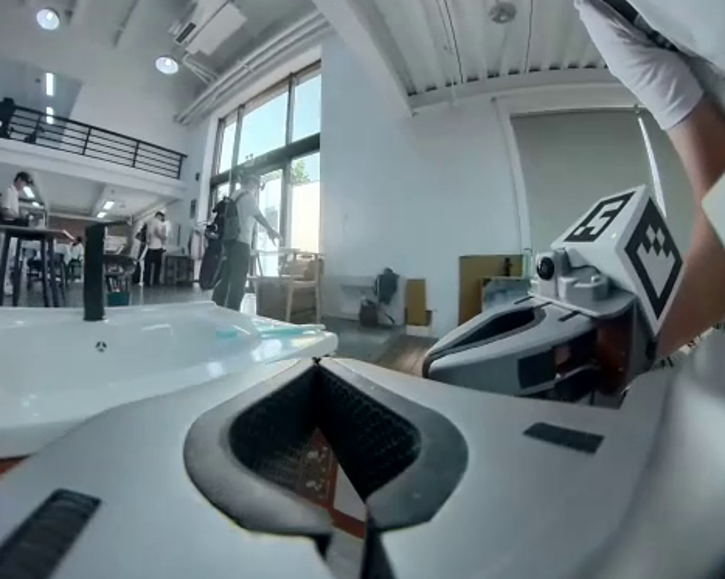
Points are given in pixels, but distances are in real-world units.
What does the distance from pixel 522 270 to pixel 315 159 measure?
3.628 m

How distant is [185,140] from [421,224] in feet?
24.390

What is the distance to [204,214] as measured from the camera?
4.946 metres

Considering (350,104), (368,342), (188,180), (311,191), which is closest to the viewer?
(368,342)

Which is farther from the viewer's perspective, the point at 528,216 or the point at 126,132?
the point at 126,132

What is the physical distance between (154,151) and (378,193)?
258.57 inches

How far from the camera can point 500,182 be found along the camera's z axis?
2.397 metres

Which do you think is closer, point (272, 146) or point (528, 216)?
point (528, 216)

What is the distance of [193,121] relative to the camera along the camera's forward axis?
15.492 ft

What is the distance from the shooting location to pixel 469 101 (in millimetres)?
2301

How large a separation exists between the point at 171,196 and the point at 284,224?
4.306 metres

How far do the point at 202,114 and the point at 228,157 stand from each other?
6.565 ft

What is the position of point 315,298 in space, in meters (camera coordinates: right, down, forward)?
(-0.606, 0.132, 3.050)

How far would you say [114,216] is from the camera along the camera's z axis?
5.097 metres

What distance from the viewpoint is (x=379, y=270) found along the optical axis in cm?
312.3

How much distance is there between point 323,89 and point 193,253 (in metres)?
4.941

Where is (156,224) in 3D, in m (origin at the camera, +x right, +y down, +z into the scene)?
(-5.191, -1.482, 4.308)

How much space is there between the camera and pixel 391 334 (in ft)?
8.277

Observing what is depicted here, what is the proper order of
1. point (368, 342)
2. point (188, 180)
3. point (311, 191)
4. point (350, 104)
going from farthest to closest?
point (188, 180) → point (311, 191) → point (350, 104) → point (368, 342)

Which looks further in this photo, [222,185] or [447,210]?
[222,185]

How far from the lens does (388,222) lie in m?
2.995

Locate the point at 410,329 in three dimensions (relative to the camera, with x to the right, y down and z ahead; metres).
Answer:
(0.579, 0.488, 2.878)

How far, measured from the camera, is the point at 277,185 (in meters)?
4.129
